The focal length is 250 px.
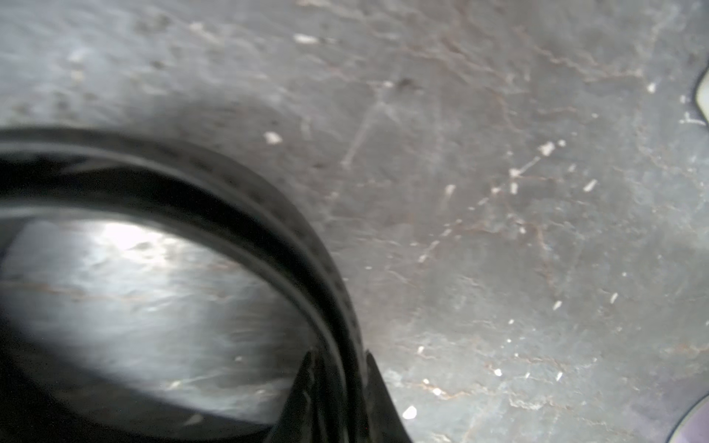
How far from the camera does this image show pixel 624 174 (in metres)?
0.12

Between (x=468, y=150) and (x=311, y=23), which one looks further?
(x=468, y=150)

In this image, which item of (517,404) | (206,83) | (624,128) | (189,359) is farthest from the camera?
(517,404)

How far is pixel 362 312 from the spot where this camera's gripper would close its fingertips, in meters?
0.02

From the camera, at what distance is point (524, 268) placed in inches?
4.63

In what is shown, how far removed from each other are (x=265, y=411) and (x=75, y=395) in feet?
0.19

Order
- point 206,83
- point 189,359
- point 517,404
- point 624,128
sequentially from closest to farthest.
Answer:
point 206,83, point 189,359, point 624,128, point 517,404

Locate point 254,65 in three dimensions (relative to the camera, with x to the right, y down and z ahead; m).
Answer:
(-0.023, -0.037, 0.063)

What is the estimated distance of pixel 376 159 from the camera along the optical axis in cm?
8.0

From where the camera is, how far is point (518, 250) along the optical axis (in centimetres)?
11.3

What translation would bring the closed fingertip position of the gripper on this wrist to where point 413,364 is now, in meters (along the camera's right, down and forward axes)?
(0.031, 0.010, 0.019)

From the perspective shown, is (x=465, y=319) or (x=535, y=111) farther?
(x=465, y=319)

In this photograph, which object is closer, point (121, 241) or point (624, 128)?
point (121, 241)

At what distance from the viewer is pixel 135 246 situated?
0.07 metres

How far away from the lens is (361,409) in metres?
0.07

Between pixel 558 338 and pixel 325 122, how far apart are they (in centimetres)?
17.4

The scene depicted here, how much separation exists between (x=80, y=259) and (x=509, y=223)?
0.478 feet

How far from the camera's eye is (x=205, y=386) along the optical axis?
0.09m

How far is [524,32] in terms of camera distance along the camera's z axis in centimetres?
8.3

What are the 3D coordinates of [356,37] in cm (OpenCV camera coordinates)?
(0.4, -4.7, 6.8)

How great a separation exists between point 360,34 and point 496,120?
0.06 meters

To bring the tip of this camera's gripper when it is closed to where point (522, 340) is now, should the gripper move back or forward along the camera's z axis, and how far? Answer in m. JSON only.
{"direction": "forward", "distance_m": 0.039}

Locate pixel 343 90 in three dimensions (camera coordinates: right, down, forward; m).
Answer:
(0.000, -0.035, 0.071)

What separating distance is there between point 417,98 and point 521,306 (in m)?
0.11

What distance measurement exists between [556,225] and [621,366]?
15.6 centimetres

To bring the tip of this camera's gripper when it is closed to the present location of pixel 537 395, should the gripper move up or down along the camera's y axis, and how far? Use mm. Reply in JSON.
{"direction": "down", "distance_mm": 51}

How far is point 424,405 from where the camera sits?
125mm
